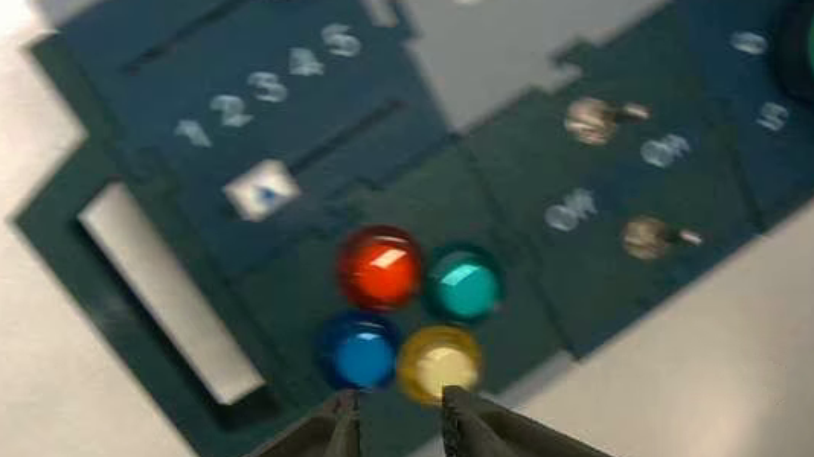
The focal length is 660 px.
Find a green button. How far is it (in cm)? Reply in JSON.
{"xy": [464, 285], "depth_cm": 24.8}
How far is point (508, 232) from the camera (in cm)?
26.1
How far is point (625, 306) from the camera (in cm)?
28.0
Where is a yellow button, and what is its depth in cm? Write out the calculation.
Position in the image: (441, 366)
Edges: (397, 361), (481, 370)
Apparent size = sqrt((481 - 397)**2 + (370 - 361)**2) = 84 px
Physical size ~ 3.2 cm
Depth = focal length * physical size / apparent size = 660 * 3.2 / 84 = 25.1 cm
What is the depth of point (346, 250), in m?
0.246
